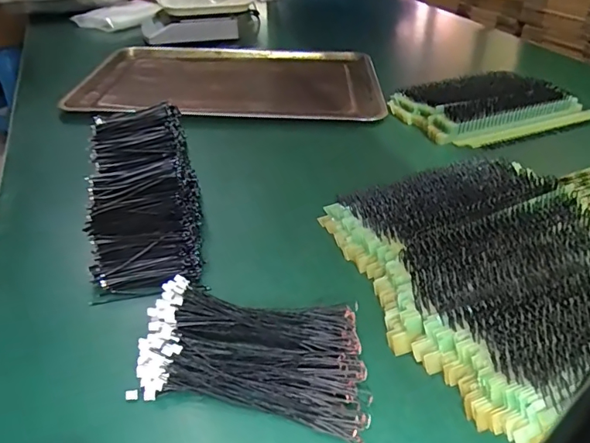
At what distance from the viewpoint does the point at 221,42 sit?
122.3 centimetres

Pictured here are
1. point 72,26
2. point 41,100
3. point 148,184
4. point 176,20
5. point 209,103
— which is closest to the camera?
point 148,184

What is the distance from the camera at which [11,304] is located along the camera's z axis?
47.8 centimetres

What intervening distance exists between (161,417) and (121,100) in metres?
0.66

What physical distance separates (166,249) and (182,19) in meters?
0.81

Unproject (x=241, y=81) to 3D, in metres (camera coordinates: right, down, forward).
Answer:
(-0.113, -0.298, 1.033)

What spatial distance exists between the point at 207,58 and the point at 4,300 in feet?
2.57

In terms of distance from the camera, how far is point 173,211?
0.51 meters

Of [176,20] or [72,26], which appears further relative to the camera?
[72,26]

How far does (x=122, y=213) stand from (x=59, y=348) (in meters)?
0.15

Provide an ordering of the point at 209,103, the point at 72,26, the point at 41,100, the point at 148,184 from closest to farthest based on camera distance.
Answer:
1. the point at 148,184
2. the point at 41,100
3. the point at 209,103
4. the point at 72,26

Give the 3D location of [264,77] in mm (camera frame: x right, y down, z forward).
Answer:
(-66, -312, 1050)

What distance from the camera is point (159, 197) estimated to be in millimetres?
518

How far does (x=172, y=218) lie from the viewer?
1.658ft

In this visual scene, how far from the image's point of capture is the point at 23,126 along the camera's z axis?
2.650 ft

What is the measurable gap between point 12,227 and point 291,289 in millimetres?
355

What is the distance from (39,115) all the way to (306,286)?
0.61 metres

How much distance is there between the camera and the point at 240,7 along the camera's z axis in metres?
1.26

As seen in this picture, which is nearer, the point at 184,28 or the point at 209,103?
the point at 209,103

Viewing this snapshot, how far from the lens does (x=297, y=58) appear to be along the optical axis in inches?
44.27

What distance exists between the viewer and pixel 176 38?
117.9 centimetres

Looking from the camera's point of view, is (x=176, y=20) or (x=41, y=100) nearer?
(x=41, y=100)

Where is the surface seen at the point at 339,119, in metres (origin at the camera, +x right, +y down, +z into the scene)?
(0.078, -0.178, 0.845)
